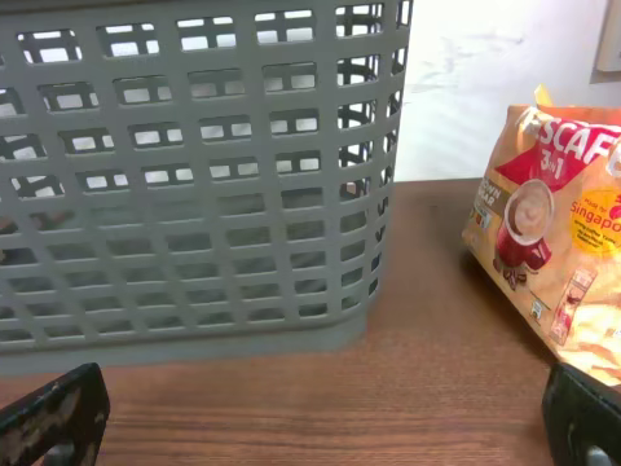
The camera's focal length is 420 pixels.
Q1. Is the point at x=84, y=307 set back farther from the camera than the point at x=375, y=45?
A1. Yep

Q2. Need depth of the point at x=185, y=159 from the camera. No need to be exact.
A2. 23 cm

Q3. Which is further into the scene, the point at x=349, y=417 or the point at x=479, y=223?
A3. The point at x=479, y=223

